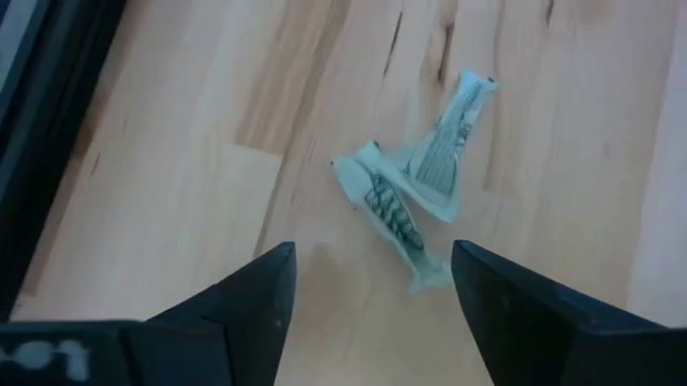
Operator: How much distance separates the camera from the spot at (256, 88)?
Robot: The camera is 14.5 centimetres from the spot at (256, 88).
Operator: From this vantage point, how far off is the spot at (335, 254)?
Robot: The depth is 13.1 centimetres.
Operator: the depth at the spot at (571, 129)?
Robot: The camera is 12.6 centimetres from the spot at (571, 129).
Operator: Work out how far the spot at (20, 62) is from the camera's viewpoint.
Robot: 13.8 centimetres, roughly.
